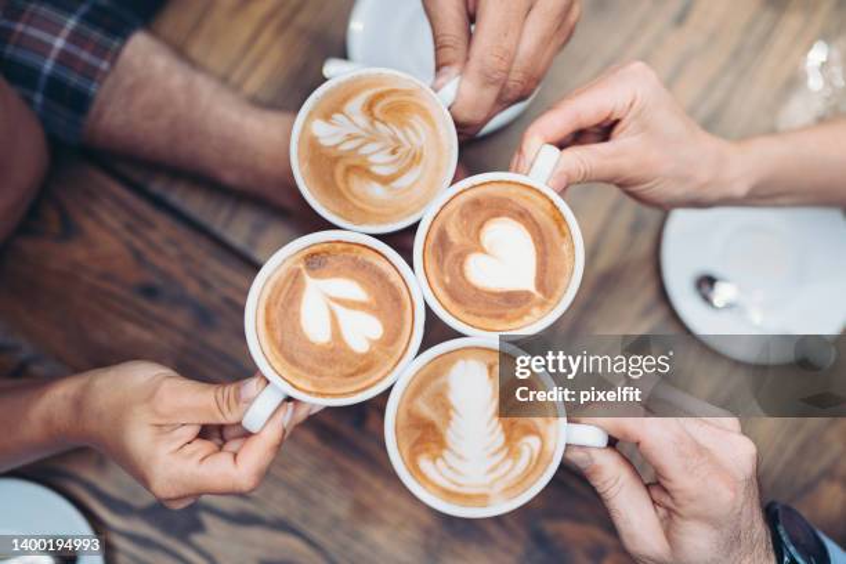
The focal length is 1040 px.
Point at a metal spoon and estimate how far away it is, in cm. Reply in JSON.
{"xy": [733, 299], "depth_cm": 66.1}
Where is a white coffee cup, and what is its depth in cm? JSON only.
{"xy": [467, 512], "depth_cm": 58.3}
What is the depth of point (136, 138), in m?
0.704
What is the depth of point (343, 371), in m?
0.599
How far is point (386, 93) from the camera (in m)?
0.628
